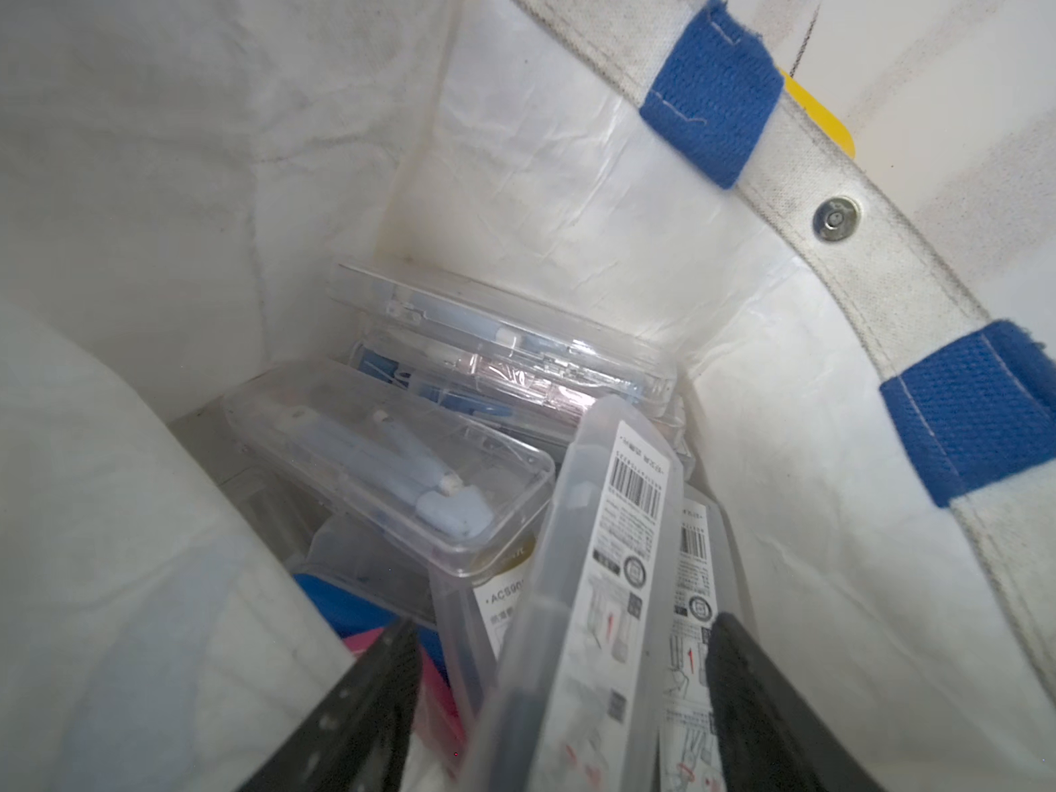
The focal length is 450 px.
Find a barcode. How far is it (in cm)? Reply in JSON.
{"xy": [631, 481], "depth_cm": 14.9}
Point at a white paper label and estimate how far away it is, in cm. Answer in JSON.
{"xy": [689, 742], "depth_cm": 12.9}
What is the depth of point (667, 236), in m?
0.162
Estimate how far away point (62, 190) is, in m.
0.088
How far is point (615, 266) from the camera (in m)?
0.173
